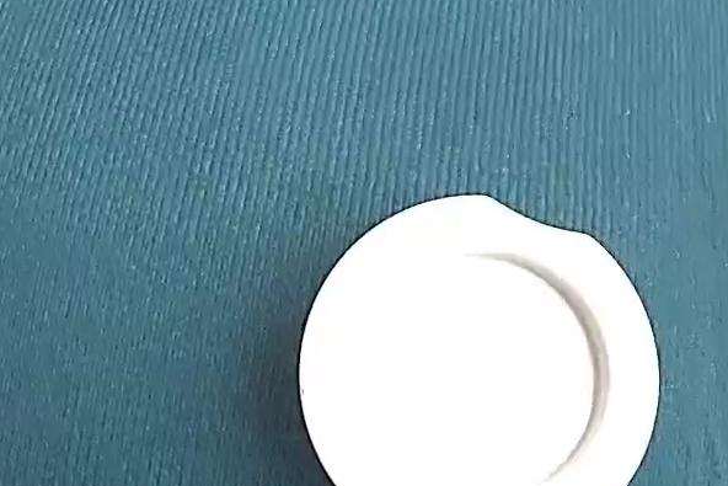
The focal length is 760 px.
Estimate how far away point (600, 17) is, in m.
0.17
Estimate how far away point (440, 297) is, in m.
0.14
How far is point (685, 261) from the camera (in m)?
0.16
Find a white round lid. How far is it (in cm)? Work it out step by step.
Pixel: (480, 377)
Opposite edges: (308, 312), (647, 445)
Size in the image = √((647 − 308)² + (445 − 312)²) = 364 px
Physical size ≈ 6.7 cm
Depth = focal length × physical size ÷ size in the image = 760 × 6.7 ÷ 364 = 14.0 cm
